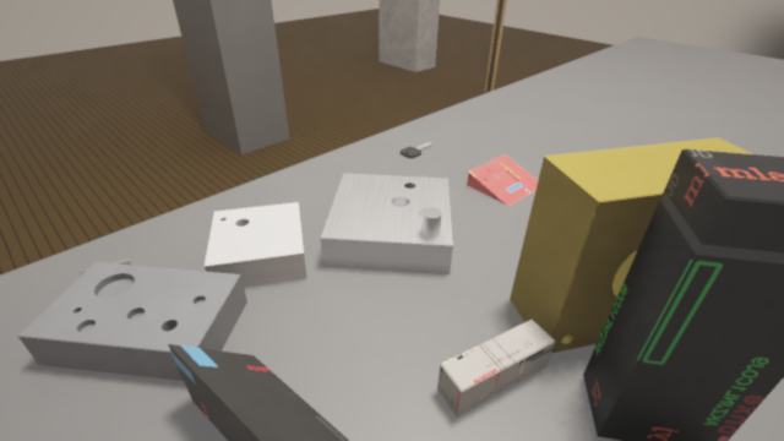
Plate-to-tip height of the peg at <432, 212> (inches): 0.7
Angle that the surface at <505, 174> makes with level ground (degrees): 17
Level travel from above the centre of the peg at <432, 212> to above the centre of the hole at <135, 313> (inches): 7.8
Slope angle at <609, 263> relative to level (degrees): 90
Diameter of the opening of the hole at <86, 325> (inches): 0.4
